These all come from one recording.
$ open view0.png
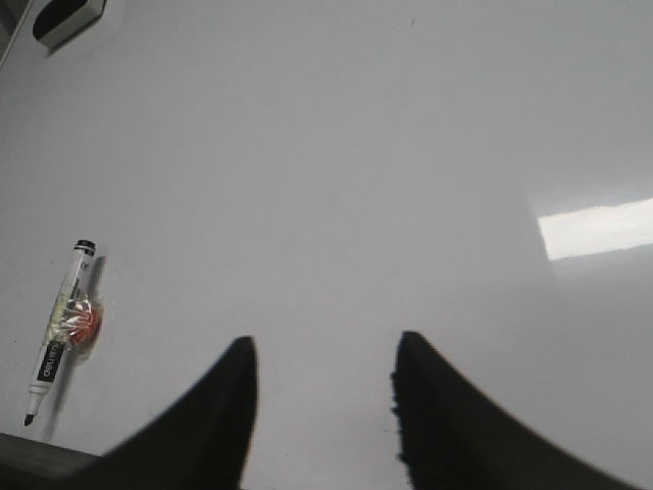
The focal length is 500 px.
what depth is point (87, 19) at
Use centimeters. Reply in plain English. Maybe 61.2 centimetres.
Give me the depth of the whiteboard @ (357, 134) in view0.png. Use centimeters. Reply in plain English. Close to 31.3 centimetres.
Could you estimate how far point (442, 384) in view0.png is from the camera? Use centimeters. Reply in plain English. Close to 9.0 centimetres.
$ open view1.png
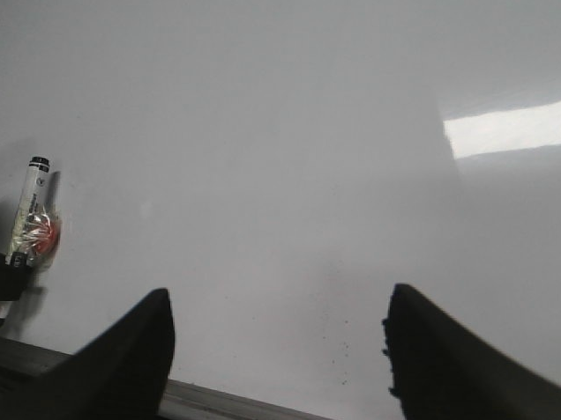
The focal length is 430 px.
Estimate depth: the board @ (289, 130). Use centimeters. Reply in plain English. About 26.8 centimetres.
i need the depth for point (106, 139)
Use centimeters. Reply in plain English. About 35.7 centimetres.
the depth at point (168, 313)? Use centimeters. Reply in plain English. About 10.6 centimetres.
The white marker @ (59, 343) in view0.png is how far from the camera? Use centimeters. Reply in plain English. 37.0 centimetres or so.
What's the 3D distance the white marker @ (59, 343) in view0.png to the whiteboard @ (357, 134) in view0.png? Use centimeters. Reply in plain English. Just about 26.5 centimetres.
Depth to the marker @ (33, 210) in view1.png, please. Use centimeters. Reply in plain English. It's roughly 36.7 centimetres from the lens.
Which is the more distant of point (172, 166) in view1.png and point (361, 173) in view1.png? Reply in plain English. It's point (172, 166) in view1.png.
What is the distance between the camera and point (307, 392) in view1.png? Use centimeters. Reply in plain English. Looks like 22.6 centimetres.
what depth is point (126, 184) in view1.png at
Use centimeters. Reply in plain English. 33.4 centimetres.
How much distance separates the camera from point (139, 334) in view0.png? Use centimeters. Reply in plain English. Maybe 35.6 centimetres.
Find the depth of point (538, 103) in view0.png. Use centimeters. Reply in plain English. 25.4 centimetres or so.
